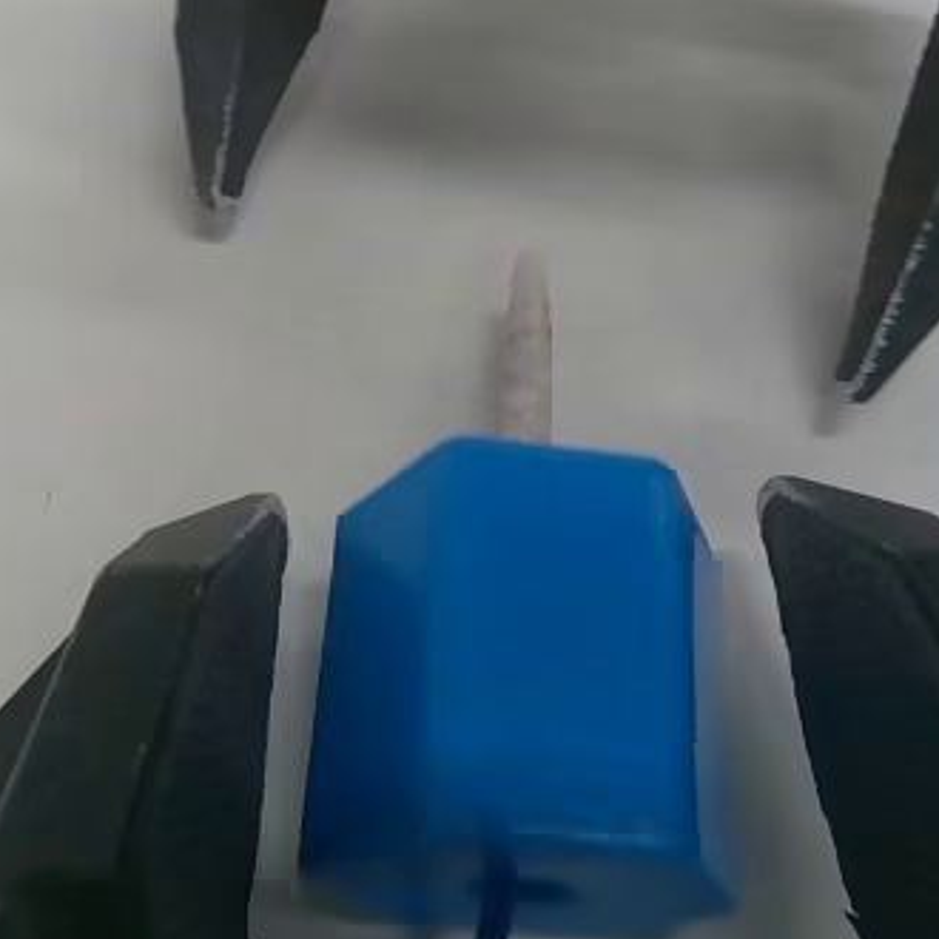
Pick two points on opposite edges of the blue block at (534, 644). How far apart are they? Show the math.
True size ≈ 3.1 cm
Opposite edges: (517, 874), (550, 448)
Size in pixels = √((550 − 517)² + (874 − 448)²) = 427 px
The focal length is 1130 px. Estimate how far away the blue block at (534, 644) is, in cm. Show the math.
Distance = focal length × true size / size in pixels = 1130 × 3.1 / 427 = 8.2 cm
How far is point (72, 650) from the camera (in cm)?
7.0
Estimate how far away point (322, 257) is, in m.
0.130
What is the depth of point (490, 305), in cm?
12.9
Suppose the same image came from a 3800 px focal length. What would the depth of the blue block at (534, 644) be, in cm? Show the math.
Distance = focal length × true size / size in pixels = 3800 × 3.1 / 427 = 27.6 cm
